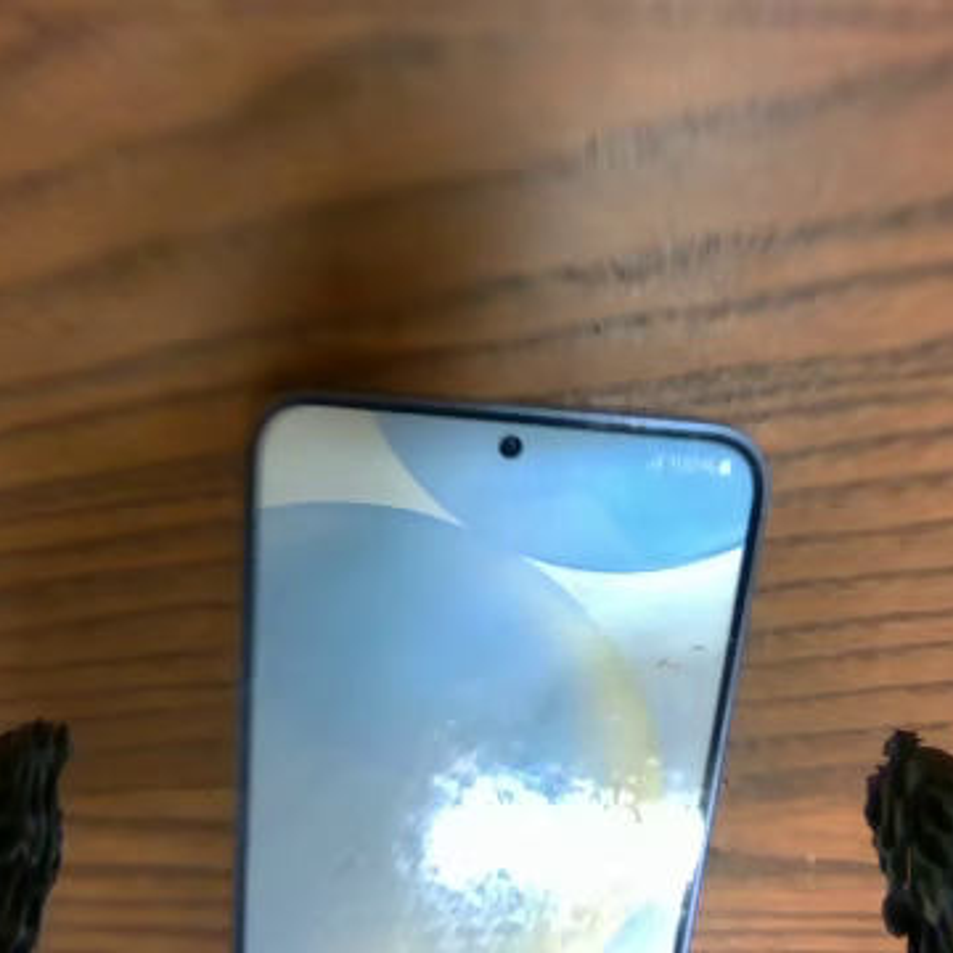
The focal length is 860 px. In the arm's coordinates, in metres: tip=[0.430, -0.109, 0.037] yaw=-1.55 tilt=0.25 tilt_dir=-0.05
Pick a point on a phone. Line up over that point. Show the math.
Phone: at (504, 551)
Spot straight below the gripper: (468, 651)
Gap right in the image ≈ 0.005 m
Gap up in the image ≈ 0.016 m
Image right, in the arm's axes = (cos(yaw), sin(yaw)) = (cos(-1.55), sin(-1.55)) = (0.021, -1.000)
Image up, in the arm's axes = (-sin(yaw), cos(yaw)) = (1.000, 0.021)
Move = gap right * image right + gap up * image up = 0.005 * (0.021, -1.000) + 0.016 * (1.000, 0.021) = (0.016, -0.005) m
Goal = tip + move = (0.430, -0.109) + (0.016, -0.005) = (0.446, -0.114) m
Distance to move = sqrt(0.016^2 + (-0.005)^2) = 0.017 m
Lined up to begin with (within 0.02 m)? 0.017 < 0.02, so yes
